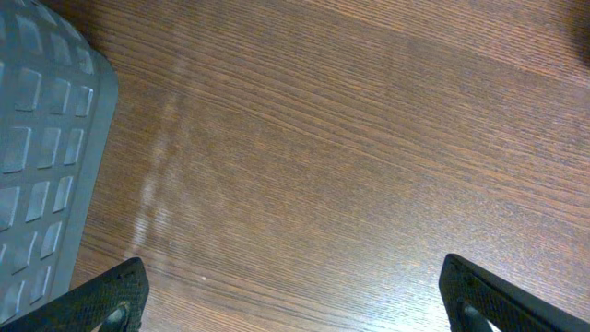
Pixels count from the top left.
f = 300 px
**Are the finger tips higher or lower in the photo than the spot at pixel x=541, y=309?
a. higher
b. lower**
a

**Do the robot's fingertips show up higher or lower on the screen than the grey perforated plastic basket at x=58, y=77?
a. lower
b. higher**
a

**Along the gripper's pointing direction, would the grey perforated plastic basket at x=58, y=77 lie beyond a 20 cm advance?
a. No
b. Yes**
a

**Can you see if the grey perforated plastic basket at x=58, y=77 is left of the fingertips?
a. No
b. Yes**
b

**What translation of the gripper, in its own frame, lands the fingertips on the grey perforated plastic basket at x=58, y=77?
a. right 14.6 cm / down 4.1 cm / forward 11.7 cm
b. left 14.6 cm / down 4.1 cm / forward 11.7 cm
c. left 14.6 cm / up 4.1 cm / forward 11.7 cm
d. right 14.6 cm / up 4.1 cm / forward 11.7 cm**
c

